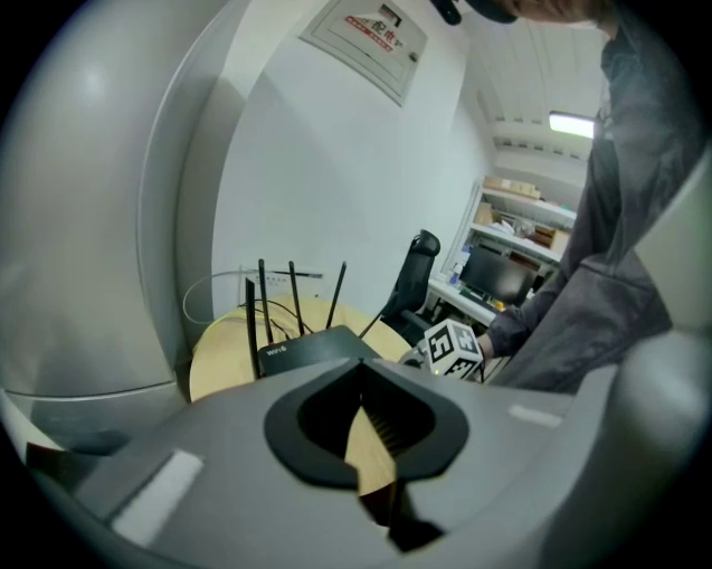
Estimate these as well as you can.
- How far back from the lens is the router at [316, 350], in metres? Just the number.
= 0.353
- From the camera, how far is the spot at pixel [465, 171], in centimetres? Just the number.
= 117.0
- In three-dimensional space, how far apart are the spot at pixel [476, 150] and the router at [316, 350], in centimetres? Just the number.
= 204.9
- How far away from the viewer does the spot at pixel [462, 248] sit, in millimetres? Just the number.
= 1512
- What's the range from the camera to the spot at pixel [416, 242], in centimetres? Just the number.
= 101.9
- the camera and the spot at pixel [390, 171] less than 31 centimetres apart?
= no
